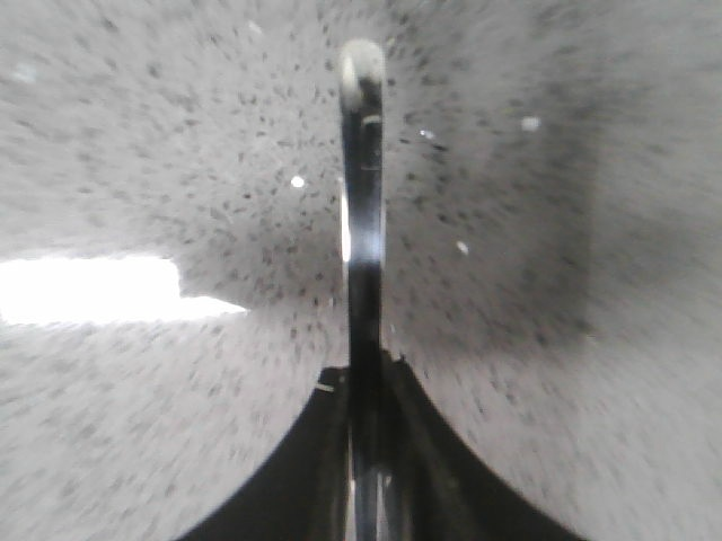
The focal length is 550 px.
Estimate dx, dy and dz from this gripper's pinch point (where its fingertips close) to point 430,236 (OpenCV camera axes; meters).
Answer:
(0.017, -0.038, 0.039)

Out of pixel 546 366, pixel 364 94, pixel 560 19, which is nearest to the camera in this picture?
pixel 364 94

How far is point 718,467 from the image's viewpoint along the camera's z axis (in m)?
0.178

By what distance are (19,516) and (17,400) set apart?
3.9 cm

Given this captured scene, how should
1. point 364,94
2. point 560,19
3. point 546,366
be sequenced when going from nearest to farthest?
point 364,94 < point 560,19 < point 546,366

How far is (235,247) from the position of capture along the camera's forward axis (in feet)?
0.504

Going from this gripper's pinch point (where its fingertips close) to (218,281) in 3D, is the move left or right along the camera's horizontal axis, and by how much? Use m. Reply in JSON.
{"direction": "left", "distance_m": 0.042}

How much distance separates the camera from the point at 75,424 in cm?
16.3

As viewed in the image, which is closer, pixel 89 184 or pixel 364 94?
pixel 364 94

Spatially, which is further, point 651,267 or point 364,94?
point 651,267

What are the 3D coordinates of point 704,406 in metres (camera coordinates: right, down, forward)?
(0.107, 0.046, 0.173)

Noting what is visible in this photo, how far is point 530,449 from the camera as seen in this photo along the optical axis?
17.3cm

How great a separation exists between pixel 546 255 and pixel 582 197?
19 millimetres

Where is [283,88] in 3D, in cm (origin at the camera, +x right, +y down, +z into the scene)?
(-1.9, -4.4, 14.4)

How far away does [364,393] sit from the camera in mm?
106

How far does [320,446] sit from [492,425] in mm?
103

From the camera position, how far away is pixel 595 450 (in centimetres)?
17.4

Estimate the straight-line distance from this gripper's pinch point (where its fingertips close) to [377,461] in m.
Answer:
0.012

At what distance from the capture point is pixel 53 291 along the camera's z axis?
0.505 ft

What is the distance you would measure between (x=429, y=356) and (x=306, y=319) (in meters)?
0.038

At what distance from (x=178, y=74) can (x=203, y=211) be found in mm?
35

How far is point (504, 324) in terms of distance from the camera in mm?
163

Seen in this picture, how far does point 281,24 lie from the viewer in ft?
0.459

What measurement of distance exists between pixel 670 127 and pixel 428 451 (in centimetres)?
12.1

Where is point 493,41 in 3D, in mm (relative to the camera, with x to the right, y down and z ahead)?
(35, -56, 144)

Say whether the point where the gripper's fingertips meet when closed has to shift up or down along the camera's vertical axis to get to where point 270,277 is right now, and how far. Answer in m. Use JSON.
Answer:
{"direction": "up", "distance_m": 0.026}
